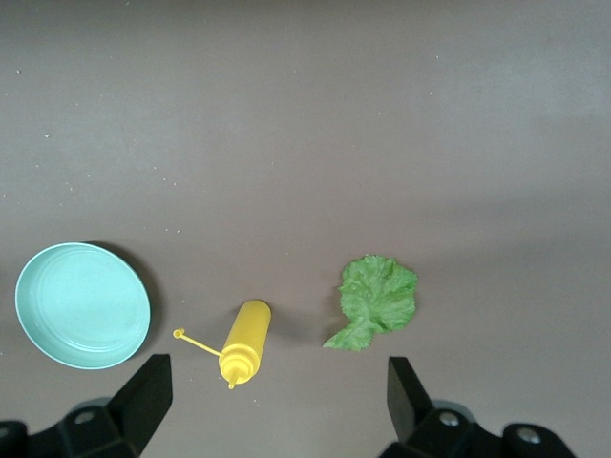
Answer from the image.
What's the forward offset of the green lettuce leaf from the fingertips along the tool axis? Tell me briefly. 36.8 centimetres along the approach axis.
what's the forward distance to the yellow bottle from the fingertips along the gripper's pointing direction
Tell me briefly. Roughly 23.7 centimetres.
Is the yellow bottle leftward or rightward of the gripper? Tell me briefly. My answer: left.
